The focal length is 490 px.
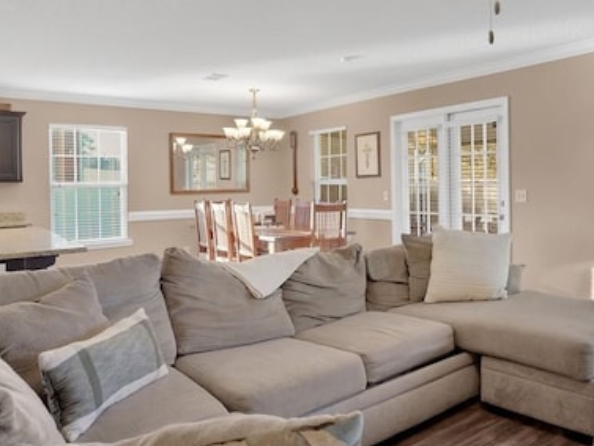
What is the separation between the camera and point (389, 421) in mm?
2384

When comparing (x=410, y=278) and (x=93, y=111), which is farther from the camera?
(x=93, y=111)

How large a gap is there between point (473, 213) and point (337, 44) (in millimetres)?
2326

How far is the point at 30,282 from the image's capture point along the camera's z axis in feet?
7.14

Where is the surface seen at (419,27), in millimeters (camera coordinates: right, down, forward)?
(975, -1554, 3644)

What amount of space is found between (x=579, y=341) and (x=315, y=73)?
3.99m

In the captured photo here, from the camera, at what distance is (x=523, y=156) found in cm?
445

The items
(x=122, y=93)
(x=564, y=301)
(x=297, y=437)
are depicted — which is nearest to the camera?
(x=297, y=437)

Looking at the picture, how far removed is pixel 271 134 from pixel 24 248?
10.8ft

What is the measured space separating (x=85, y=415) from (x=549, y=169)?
13.4 feet

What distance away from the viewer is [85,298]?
2099 mm

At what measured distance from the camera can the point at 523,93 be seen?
441 cm

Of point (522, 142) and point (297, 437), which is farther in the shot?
point (522, 142)

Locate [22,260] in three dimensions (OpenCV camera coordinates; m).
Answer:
(-1.67, 0.22, 3.34)

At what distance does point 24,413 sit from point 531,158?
443 centimetres

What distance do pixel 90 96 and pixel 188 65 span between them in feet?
7.61

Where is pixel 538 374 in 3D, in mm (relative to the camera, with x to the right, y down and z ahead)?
(1246, 780, 2414)

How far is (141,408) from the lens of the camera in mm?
1862

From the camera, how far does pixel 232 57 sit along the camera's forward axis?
4.71m

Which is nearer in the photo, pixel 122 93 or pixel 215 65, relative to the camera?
pixel 215 65

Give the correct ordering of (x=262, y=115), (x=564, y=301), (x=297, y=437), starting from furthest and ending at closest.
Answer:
(x=262, y=115) → (x=564, y=301) → (x=297, y=437)

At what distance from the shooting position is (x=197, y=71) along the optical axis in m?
5.32

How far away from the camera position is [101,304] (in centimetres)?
227
